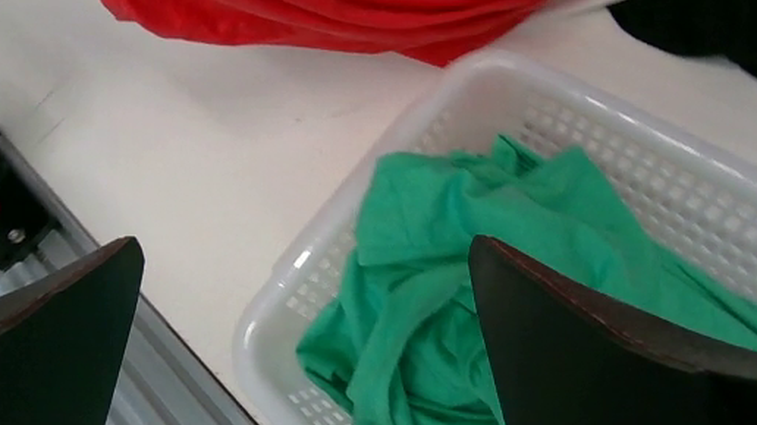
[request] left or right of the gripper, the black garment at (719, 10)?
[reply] Right.
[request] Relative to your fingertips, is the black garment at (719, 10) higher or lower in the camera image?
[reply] Higher.
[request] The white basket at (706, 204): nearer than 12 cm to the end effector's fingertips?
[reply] No.
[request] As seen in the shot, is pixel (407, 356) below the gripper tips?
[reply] Yes.
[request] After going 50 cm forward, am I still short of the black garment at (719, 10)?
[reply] No.
